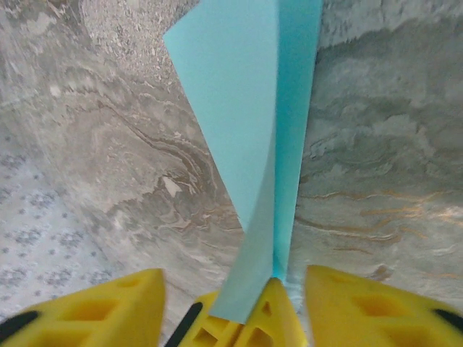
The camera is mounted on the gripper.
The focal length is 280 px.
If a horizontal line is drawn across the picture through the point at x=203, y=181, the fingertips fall below it.
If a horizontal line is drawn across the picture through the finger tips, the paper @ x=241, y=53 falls above it.
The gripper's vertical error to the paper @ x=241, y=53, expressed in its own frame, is 7 cm up.
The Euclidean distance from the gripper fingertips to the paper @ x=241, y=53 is 8 cm.
